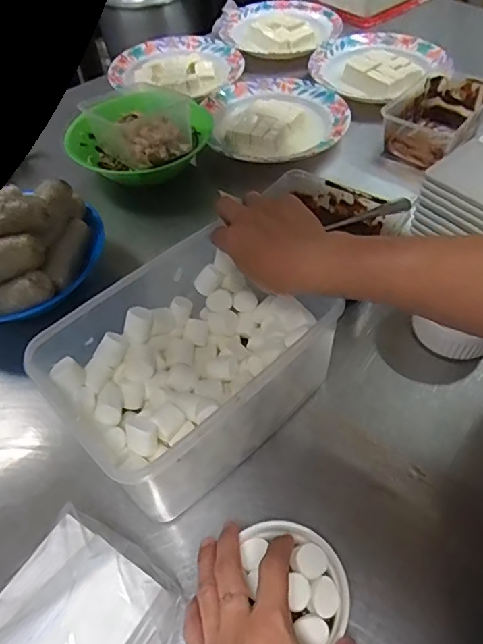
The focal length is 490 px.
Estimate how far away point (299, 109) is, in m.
0.794
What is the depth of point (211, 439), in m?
0.424
